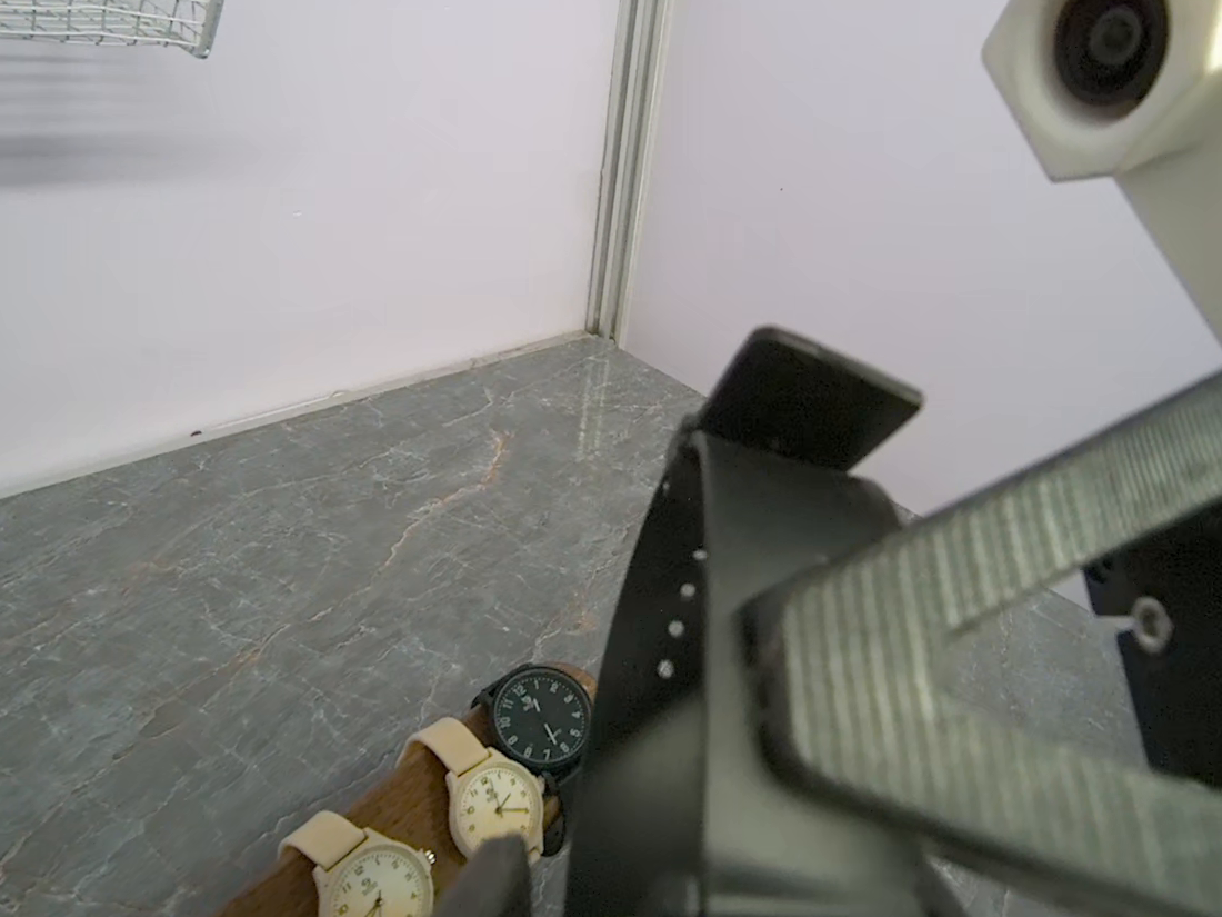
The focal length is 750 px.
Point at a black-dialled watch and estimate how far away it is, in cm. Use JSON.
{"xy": [533, 701], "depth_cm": 29.0}
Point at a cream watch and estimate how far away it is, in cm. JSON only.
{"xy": [497, 794], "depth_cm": 25.7}
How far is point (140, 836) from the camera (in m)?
0.311
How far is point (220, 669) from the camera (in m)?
0.385
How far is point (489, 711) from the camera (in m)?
0.282
